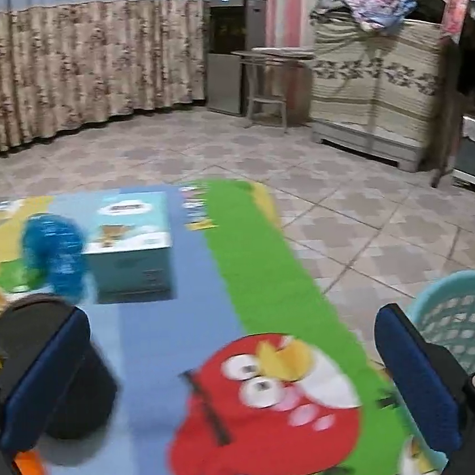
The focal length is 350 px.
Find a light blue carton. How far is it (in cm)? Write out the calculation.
Pixel: (127, 243)
Edge pixels: (84, 248), (171, 239)
Apparent size = √((171 - 84)² + (248 - 239)²) = 87 px
Actual size ≈ 7.4 cm
Distance from the camera = focal length × actual size / apparent size = 350 × 7.4 / 87 = 29.8 cm
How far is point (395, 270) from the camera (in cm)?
108.1
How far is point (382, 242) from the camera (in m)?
1.22
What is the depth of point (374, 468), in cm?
15.5
